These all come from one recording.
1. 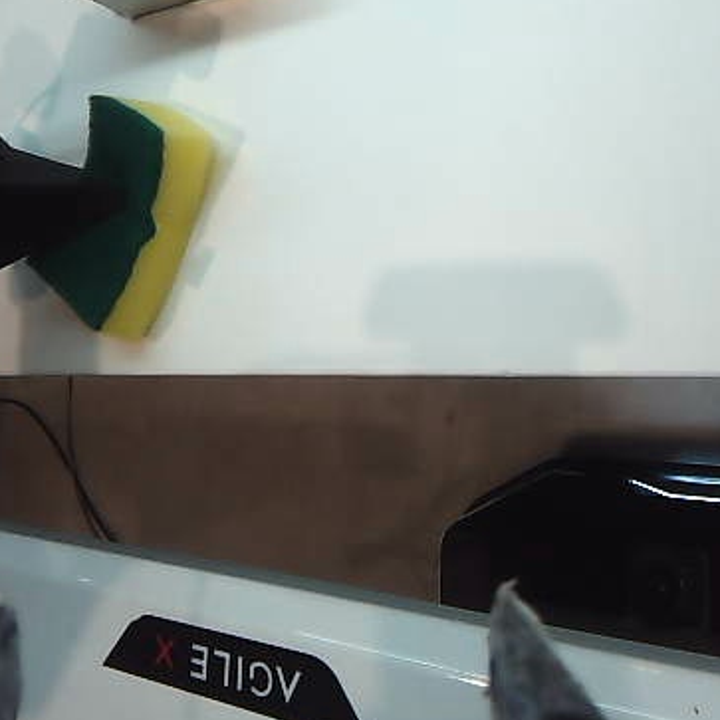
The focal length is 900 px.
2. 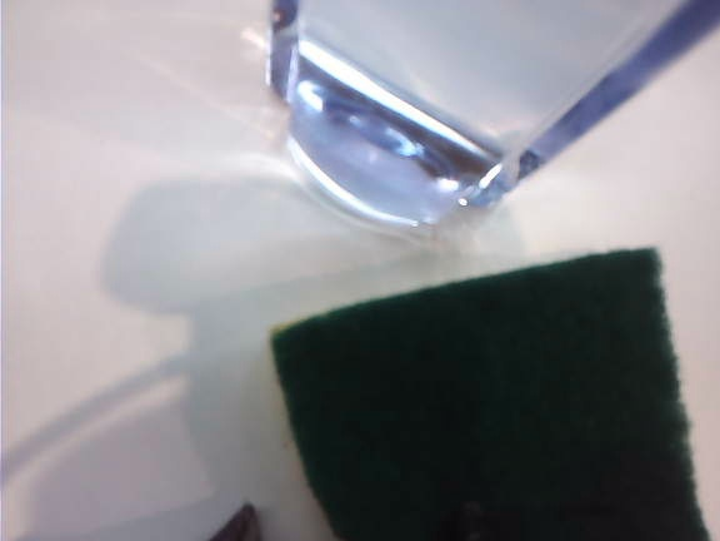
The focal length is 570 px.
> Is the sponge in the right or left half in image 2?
Right.
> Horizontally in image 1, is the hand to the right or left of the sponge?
Right.
